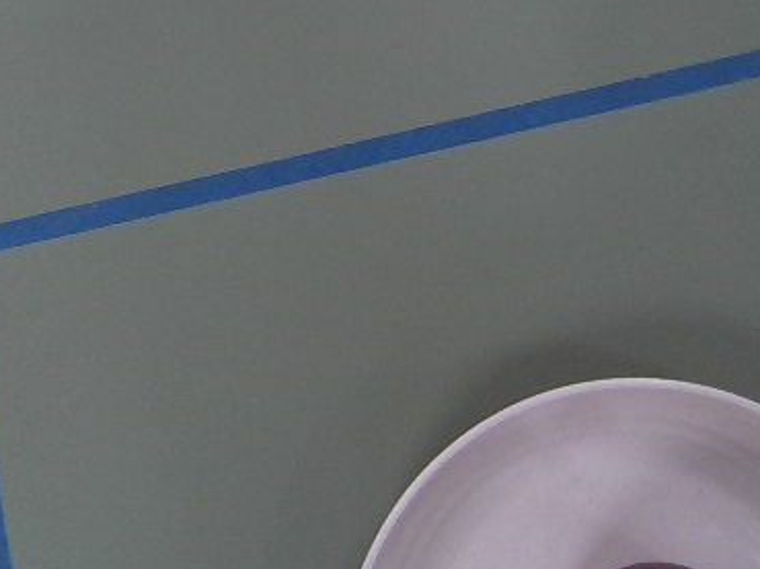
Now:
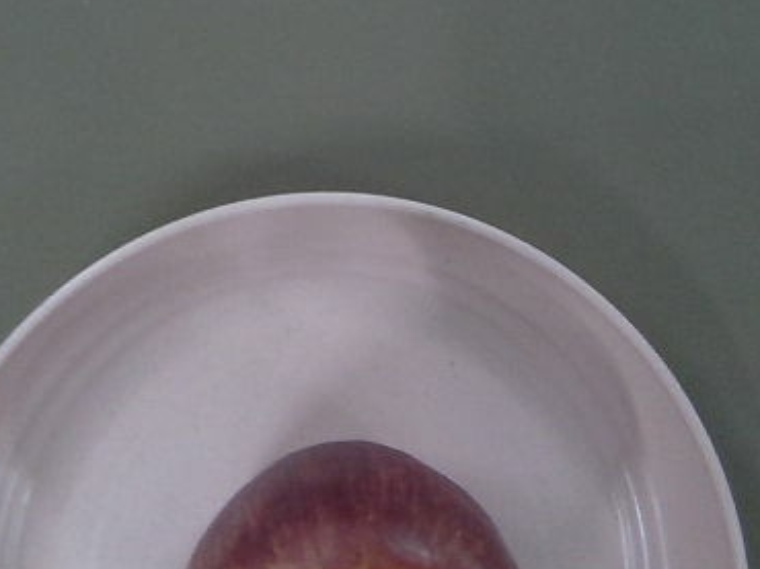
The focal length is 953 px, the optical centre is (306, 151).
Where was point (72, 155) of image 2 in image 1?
[393, 362]
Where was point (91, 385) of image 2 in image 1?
[440, 536]
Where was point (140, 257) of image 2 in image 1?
[473, 442]
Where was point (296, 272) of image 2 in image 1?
[577, 435]
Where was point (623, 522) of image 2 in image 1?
out of view
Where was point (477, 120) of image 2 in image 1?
[690, 302]
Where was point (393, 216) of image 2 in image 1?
[650, 391]
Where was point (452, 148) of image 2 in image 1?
[674, 326]
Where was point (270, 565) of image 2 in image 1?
out of view
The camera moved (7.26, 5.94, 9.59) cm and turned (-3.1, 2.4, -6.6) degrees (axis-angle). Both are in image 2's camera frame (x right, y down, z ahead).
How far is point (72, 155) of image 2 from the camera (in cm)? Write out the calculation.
Match in image 1: (393, 362)
Lens distortion: small
Without the rotation = (393, 362) rotated by (3.1, -2.4, 6.6) degrees = (331, 314)
Shift in x = 331 - 72 = 259 px
Pixels from centre = 331 - 306 = 25 px
Depth = (focal length × move right - pixels from centre × move ahead) / shift = (953 × 7.26 - 25 × 9.59) / 259 = (6918.78 - 239.75) / 259 = 6679.03 / 259 = 25.8 cm
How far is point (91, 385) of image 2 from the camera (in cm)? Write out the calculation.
Match in image 1: (440, 536)
Lens distortion: small
Without the rotation = (440, 536) rotated by (3.1, -2.4, 6.6) degrees = (356, 486)
Shift in x = 356 - 91 = 265 px
Pixels from centre = 356 - 306 = 50 px
Depth = (focal length × move right - pixels from centre × move ahead) / shift = (953 × 7.26 - 50 × 9.59) / 265 = (6918.78 - 479.5) / 265 = 6439.28 / 265 = 24.3 cm
